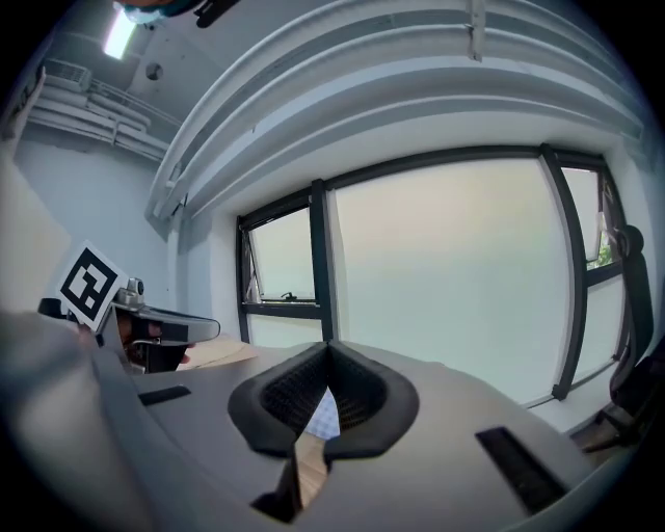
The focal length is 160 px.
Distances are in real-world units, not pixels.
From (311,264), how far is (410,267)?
705 millimetres

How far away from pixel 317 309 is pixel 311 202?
2.391 feet

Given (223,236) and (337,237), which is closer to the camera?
(337,237)

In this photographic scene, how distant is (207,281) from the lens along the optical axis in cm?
117.1

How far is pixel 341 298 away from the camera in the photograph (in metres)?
1.020

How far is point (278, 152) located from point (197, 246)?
1.229 meters

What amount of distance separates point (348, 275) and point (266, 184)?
33.74 inches

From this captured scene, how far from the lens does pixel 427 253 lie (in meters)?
0.810

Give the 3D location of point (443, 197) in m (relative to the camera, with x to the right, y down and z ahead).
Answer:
(0.681, -0.392, 0.776)

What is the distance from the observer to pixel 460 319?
0.701 meters

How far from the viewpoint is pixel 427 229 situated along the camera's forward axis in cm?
81.5

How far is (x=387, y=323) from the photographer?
2.895 feet

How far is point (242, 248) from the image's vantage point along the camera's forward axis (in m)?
1.413

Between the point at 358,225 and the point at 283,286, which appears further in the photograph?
the point at 283,286

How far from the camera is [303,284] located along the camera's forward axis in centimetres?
125.1

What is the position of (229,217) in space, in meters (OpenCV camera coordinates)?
(-0.962, -0.447, 1.348)

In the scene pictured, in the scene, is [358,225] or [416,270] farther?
[358,225]
